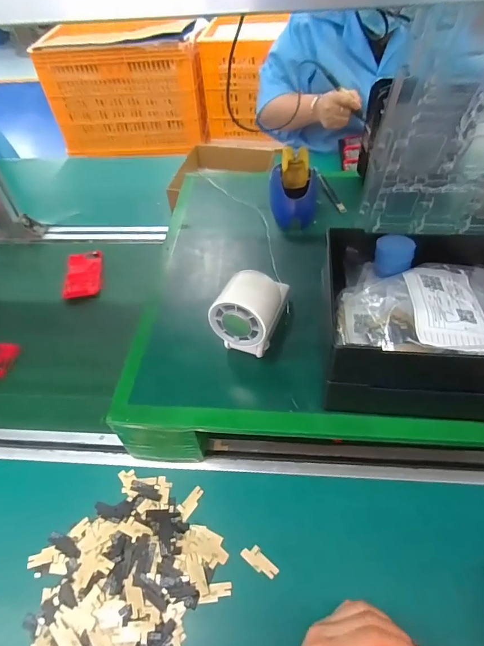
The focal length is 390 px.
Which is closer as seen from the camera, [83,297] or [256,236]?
[256,236]

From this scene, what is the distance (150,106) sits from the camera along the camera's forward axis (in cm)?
163.7

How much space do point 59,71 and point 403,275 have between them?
1678mm

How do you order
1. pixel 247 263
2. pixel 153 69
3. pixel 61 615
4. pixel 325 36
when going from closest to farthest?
pixel 61 615
pixel 247 263
pixel 325 36
pixel 153 69

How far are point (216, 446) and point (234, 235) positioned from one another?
12.20 inches

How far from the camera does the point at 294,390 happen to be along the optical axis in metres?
0.421

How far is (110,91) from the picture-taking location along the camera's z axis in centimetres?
158.2

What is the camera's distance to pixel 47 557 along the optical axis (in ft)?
1.384

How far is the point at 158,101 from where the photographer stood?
1620mm

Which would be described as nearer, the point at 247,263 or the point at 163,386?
the point at 163,386

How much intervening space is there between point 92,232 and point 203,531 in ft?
1.989

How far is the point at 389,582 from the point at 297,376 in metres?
0.230

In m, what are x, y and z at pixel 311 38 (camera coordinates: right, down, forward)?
(0.159, -0.644, 0.906)

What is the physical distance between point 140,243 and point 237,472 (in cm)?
48.2

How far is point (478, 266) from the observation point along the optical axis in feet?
1.417

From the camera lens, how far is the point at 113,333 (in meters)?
0.681

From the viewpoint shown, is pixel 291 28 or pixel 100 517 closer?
pixel 100 517

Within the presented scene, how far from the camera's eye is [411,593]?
15.70 inches

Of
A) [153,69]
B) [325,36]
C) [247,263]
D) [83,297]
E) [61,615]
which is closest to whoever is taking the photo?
[61,615]

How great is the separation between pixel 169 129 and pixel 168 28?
0.370 meters

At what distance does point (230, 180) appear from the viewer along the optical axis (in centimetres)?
71.7

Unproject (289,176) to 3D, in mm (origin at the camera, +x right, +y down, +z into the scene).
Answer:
(74, -227, 615)

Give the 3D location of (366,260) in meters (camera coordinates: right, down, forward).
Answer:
(0.136, -0.068, 0.433)
